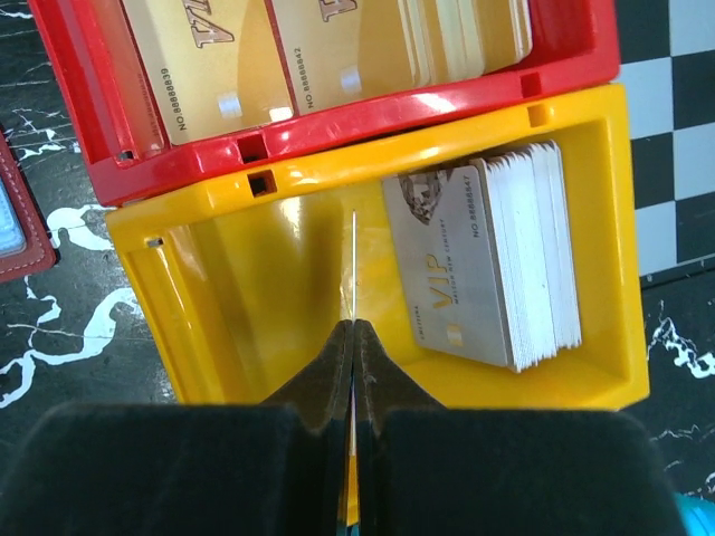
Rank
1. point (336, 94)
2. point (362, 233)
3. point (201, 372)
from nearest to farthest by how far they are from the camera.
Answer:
point (201, 372)
point (336, 94)
point (362, 233)

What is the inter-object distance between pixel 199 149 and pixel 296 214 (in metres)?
0.09

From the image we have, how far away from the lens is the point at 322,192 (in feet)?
0.67

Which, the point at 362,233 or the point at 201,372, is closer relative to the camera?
the point at 201,372

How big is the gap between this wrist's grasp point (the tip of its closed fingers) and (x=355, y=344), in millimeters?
32

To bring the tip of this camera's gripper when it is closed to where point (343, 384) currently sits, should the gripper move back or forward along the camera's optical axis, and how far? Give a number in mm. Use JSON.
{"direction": "back", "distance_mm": 60}

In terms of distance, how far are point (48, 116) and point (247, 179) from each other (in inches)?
4.55

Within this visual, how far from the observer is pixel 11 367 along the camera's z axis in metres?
0.19

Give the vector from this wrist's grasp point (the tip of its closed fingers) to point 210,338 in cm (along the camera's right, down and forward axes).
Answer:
(-5.4, 0.5, 1.7)

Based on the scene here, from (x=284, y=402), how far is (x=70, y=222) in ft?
0.51

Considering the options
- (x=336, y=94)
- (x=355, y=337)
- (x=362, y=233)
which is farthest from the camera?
(x=362, y=233)

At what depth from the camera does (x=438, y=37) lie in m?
0.17

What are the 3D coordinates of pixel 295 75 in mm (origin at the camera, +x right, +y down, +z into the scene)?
(-27, -85, 188)

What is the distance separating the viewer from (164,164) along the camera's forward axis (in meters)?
0.12

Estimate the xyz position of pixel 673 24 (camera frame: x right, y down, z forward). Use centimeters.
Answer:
(15.1, -11.9, 20.8)

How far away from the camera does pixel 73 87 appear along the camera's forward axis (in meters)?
0.14

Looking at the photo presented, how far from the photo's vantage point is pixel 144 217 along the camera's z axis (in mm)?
138

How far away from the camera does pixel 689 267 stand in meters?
0.24

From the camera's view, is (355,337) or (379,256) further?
(379,256)

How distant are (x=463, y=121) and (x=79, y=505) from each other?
13.0 centimetres

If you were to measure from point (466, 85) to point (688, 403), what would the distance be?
0.28 meters

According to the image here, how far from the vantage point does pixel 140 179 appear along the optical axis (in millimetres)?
134

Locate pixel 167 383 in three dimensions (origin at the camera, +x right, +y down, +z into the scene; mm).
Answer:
(-89, 52, 203)

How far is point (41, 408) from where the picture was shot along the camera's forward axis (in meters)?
0.19

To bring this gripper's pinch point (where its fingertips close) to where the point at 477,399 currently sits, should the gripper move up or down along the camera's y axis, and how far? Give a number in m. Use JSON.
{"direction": "down", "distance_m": 0.032}

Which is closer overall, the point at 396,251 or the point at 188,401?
the point at 188,401

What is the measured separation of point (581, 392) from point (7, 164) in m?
0.24
